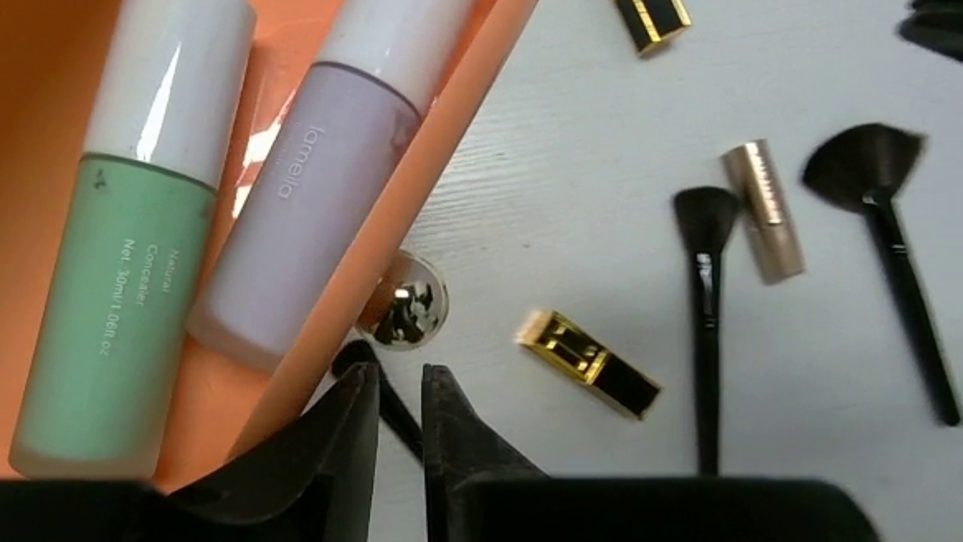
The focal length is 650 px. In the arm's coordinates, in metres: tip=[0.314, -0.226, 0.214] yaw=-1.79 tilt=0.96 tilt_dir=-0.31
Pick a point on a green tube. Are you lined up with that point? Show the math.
Green tube: at (139, 220)
Spot straight below the gripper: (362, 362)
Offset right in the picture ≈ -0.058 m
Offset up in the picture ≈ 0.033 m
Picture right, in the arm's axes = (cos(yaw), sin(yaw)) = (cos(-1.79), sin(-1.79)) = (-0.217, -0.976)
Picture up, in the arm's axes = (-sin(yaw), cos(yaw)) = (0.976, -0.217)
Move = offset right × picture right + offset up × picture up = -0.058 × (-0.217, -0.976) + 0.033 × (0.976, -0.217) = (0.045, 0.049) m
Target = tip + move = (0.314, -0.226) + (0.045, 0.049) = (0.359, -0.177) m
Distance to move = √(0.045² + 0.049²) = 0.067 m
Lined up (within 0.02 m)? 0.067 ≥ 0.02, so no
